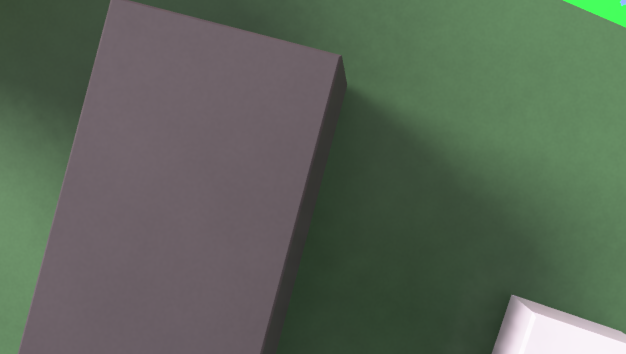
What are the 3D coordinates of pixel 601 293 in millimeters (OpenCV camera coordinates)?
(67, 27, 179)

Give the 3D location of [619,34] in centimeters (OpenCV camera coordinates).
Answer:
(7.2, -3.3, 17.8)

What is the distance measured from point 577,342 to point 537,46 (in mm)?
68

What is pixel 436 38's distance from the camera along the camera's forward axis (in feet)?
0.593

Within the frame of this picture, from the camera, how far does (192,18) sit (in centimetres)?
13.6

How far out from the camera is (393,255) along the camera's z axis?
0.597ft

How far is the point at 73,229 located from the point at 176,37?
0.039 meters

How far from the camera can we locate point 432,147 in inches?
7.13

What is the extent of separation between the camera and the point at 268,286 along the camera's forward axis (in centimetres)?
13.6

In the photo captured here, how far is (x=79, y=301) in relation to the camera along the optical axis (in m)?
0.138

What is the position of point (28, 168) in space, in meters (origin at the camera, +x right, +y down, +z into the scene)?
(-0.069, -0.002, 0.187)

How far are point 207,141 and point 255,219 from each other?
1.6 cm

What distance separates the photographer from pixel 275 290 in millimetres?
136

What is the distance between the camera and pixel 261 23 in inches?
7.22

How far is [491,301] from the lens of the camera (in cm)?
18.0

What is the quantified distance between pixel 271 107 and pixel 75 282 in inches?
1.85
